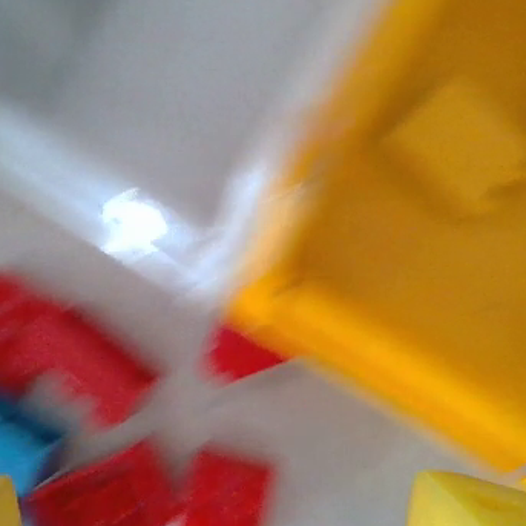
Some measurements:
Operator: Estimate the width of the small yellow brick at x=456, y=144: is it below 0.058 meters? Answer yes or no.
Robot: yes
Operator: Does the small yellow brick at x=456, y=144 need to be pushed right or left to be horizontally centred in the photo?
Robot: left
